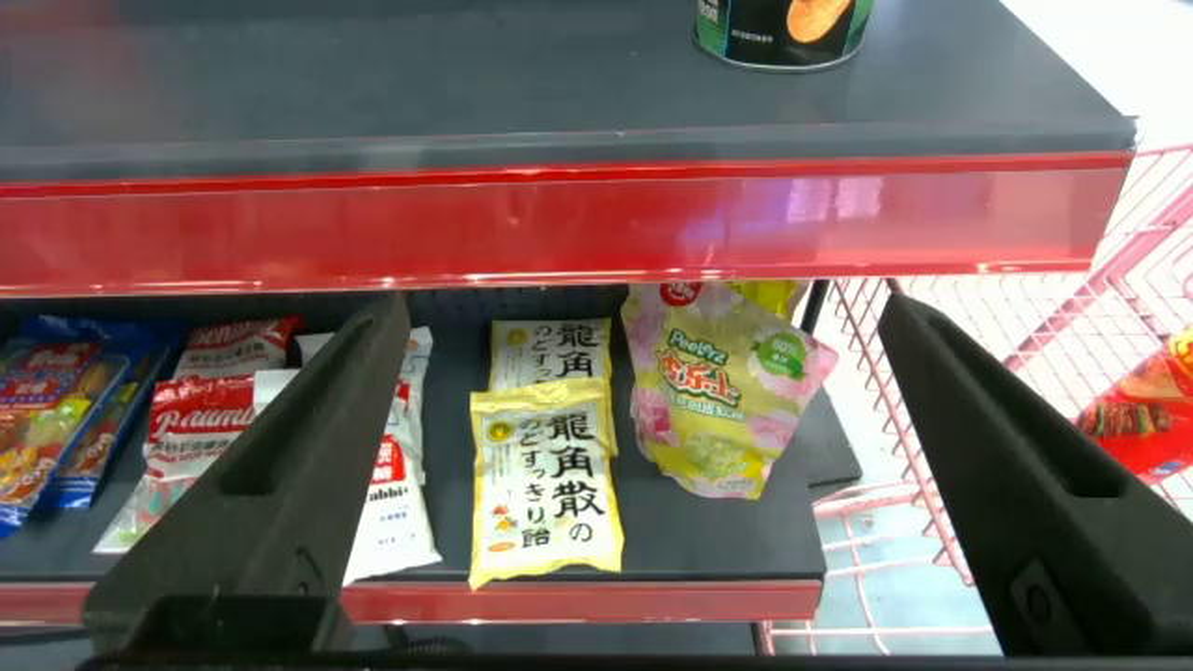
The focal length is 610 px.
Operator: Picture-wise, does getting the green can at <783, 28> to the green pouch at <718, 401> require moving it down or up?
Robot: down
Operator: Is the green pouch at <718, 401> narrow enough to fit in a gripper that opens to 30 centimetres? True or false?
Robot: true
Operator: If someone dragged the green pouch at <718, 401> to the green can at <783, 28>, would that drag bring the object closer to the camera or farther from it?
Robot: closer
